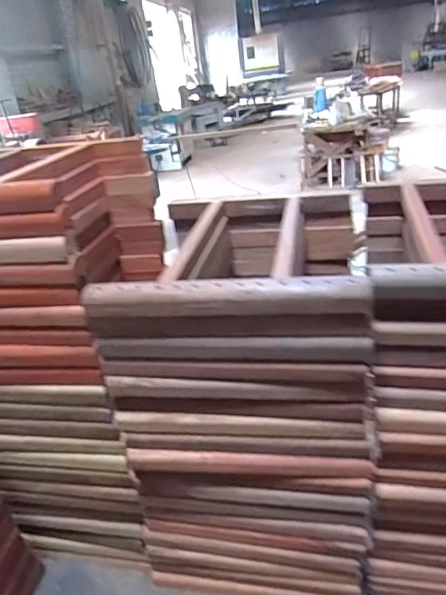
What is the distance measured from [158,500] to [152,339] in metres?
0.281

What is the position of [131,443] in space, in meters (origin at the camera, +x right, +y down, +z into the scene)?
(-0.129, 0.205, 0.664)

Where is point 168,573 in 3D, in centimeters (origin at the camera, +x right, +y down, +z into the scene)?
(-8.8, 44.0, 75.1)

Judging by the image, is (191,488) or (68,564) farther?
(68,564)

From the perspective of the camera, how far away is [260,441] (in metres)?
0.625

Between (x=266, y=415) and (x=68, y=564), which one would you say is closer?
(x=266, y=415)

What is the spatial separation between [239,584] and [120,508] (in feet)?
0.734

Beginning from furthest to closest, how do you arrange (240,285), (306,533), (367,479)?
(306,533)
(367,479)
(240,285)

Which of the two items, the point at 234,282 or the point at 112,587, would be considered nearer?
the point at 234,282

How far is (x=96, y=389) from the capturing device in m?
0.652

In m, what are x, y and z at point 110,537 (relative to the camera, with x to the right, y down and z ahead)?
(-0.187, 0.400, 0.785)

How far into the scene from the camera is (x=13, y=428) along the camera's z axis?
2.180 feet

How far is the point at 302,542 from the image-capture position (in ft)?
2.230

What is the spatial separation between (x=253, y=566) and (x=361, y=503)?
0.222m

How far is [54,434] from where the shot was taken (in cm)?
67.6

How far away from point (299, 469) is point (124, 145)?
1.959 ft

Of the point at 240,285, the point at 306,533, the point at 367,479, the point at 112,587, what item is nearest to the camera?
the point at 240,285

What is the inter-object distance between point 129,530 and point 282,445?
1.057 feet

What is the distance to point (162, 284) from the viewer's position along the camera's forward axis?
55.3 centimetres

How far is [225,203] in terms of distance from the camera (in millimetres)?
839

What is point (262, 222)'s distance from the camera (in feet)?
2.743

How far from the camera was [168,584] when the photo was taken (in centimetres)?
75.0

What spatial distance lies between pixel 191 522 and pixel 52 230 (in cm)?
47.5
